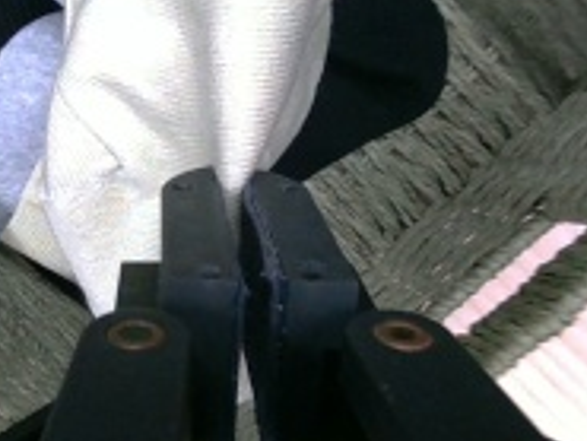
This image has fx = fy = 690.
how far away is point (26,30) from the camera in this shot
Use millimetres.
237 millimetres

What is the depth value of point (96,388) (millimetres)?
63 millimetres

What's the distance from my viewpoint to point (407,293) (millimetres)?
243 millimetres

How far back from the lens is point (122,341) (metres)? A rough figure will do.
0.07 metres

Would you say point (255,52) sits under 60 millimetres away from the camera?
no

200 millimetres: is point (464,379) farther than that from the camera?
no

